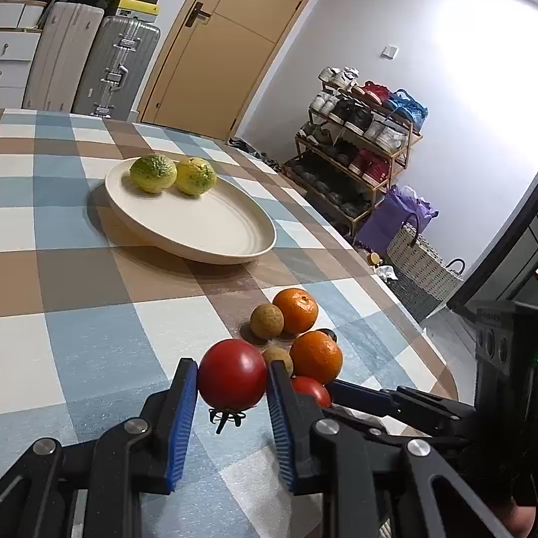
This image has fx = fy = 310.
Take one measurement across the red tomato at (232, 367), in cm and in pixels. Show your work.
Real span ≈ 2.9 cm
Endpoints: (229, 408), (235, 339)
Apparent span = √((235 − 229)² + (408 − 339)²) = 69 px
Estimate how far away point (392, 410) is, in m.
0.201
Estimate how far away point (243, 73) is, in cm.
213.5
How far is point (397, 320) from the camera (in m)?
0.403
